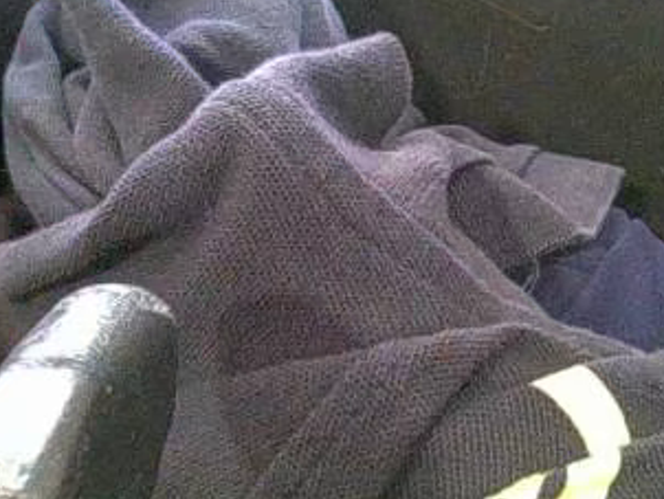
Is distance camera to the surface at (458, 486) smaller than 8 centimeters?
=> Nope
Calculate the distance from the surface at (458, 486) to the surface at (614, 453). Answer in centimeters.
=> Around 2.2 centimeters
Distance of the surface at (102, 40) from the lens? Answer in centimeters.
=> Around 16.3 centimeters
